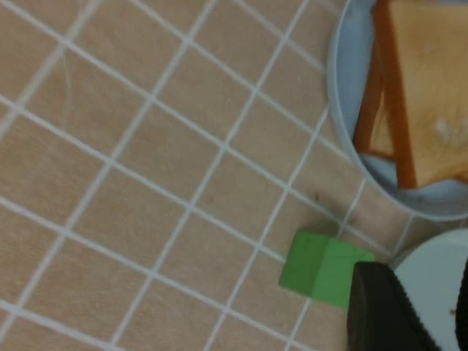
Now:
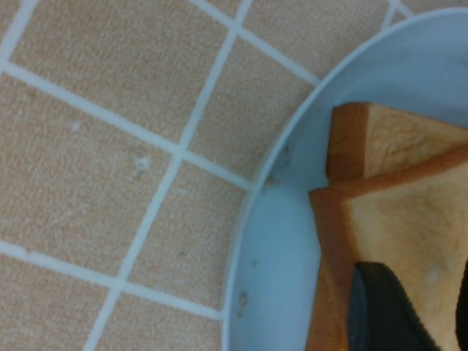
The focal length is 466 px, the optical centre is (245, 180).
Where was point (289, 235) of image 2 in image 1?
[353, 42]
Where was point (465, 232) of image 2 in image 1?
[440, 36]
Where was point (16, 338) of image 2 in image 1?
[240, 46]
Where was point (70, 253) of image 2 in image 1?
[262, 17]
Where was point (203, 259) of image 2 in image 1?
[313, 41]
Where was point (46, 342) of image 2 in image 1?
[250, 53]
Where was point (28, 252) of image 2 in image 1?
[247, 10]
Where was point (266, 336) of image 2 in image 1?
[340, 87]
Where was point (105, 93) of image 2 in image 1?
out of view
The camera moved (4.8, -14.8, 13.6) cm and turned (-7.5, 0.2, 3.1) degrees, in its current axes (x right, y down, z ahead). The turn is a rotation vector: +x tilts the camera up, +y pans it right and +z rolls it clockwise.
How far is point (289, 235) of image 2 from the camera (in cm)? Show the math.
In image 1: (353, 42)
Lens distortion: small
With the camera's turn undone = (353, 42) rotated by (7.5, -0.2, -3.1) degrees = (347, -33)
Shift in y = -33 - 235 = -268 px
Pixels from centre = -33 - 180 = -213 px
Depth = (focal length × move down - pixels from centre × move ahead) / shift = (466 × (-14.8) - (-213) × 13.6) / (-268) = (-6896.8 - (-2896.8)) / (-268) = -4000 / (-268) = 14.9 cm
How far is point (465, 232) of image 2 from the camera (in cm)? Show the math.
In image 1: (440, 36)
Lens distortion: small
With the camera's turn undone = (440, 36) rotated by (7.5, -0.2, -3.1) degrees = (438, -45)
Shift in y = -45 - 232 = -277 px
Pixels from centre = -45 - 180 = -225 px
Depth = (focal length × move down - pixels from centre × move ahead) / shift = (466 × (-14.8) - (-225) × 13.6) / (-277) = (-6896.8 - (-3060)) / (-277) = -3836.8 / (-277) = 13.9 cm
